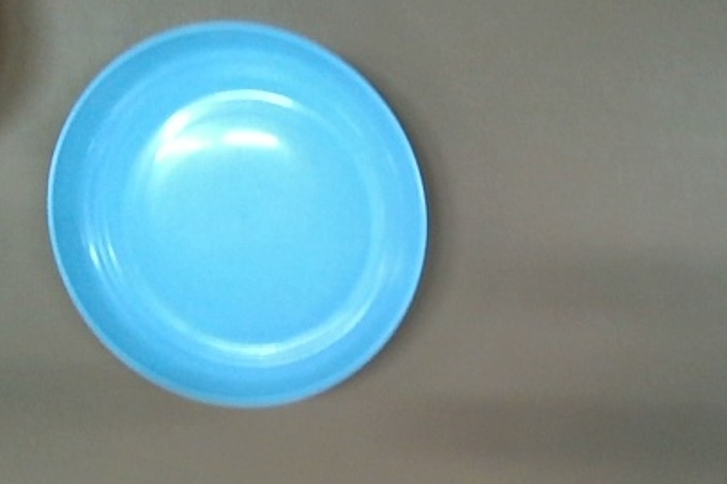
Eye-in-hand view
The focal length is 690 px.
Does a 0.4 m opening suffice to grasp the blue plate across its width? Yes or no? Yes
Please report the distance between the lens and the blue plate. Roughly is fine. 0.38 m
